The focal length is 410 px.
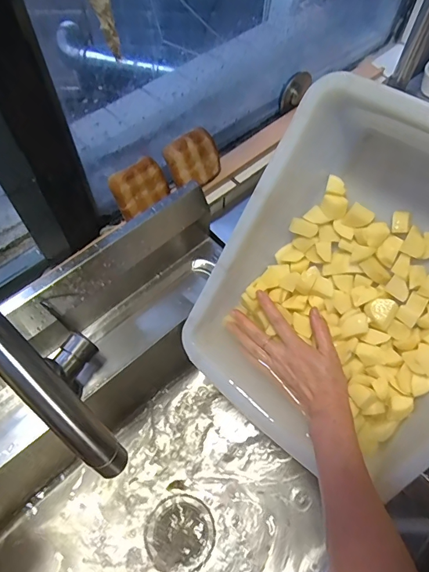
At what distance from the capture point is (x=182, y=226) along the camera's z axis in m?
0.617

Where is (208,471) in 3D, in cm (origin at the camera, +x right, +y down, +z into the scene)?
(-1.1, 32.5, 72.4)

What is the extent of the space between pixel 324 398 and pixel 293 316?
109 millimetres

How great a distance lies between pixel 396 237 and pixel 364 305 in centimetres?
8.9

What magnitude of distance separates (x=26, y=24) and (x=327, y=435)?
0.512 m

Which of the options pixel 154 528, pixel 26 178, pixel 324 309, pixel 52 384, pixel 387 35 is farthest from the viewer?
pixel 387 35

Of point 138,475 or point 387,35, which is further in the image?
point 387,35

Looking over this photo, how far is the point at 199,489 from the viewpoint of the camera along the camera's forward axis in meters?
0.711

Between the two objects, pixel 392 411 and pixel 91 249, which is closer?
pixel 392 411

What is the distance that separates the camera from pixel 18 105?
0.419 meters

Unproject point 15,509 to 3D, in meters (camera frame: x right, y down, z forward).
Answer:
(-0.323, 0.363, 0.673)

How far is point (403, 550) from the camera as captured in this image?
0.336 m

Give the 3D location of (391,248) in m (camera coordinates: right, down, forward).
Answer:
(0.211, -0.045, 0.492)

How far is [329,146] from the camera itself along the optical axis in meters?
0.478

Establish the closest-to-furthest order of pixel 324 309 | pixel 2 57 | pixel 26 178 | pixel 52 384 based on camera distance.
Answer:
pixel 52 384
pixel 2 57
pixel 26 178
pixel 324 309

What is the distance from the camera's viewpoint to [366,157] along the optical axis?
1.632ft

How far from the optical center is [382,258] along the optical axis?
19.65 inches

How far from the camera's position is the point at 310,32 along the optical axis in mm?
1083

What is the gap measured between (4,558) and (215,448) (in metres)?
0.369

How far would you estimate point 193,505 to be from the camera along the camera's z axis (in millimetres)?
698

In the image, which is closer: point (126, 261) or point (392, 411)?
point (392, 411)

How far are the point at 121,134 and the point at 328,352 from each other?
635mm

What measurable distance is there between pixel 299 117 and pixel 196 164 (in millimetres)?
281
